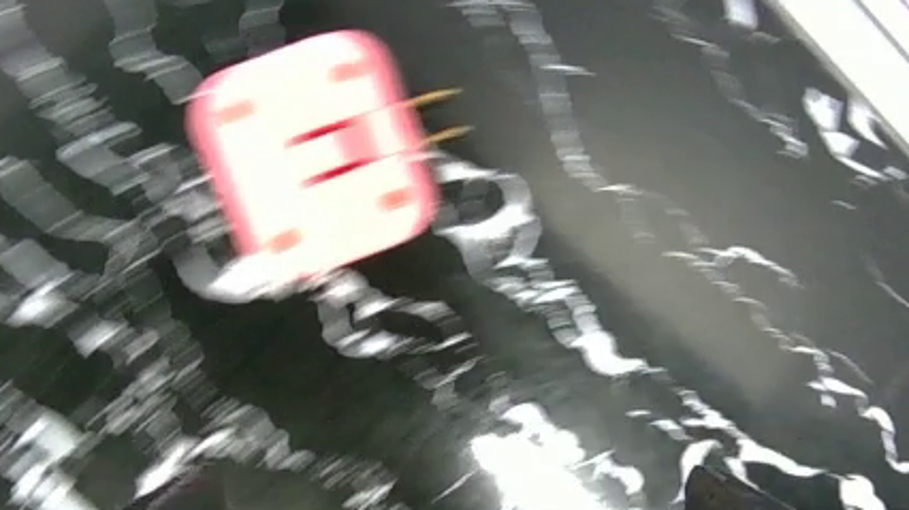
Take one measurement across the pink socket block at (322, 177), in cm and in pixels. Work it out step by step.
Real size ≈ 6.5 cm
Edge pixels: (275, 52), (354, 260)
Size in pixels = √((354 − 275)² + (260 − 52)²) = 222 px
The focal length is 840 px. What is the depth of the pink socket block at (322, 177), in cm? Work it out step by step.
Distance from the camera = focal length × real size ÷ size in pixels = 840 × 6.5 ÷ 222 = 24.6 cm
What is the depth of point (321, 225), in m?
0.253
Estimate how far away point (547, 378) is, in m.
0.281
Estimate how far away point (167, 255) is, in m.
0.266
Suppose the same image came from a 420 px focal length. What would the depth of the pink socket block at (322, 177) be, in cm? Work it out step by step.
Distance from the camera = focal length × real size ÷ size in pixels = 420 × 6.5 ÷ 222 = 12.3 cm
